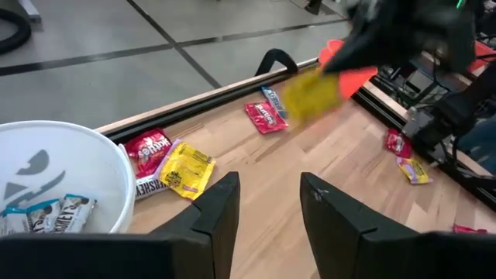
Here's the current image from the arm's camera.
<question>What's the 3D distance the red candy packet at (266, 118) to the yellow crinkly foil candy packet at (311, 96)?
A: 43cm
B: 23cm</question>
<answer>B: 23cm</answer>
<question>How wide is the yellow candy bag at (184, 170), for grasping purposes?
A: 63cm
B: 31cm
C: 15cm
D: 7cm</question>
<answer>D: 7cm</answer>
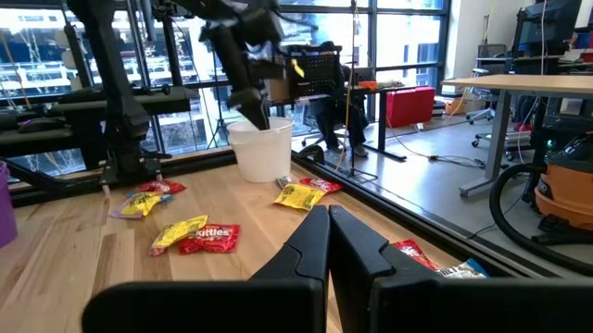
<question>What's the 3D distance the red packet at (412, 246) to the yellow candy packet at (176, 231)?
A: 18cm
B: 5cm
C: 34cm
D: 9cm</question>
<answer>C: 34cm</answer>
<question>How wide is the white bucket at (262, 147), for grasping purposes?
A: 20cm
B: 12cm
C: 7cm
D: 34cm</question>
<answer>B: 12cm</answer>
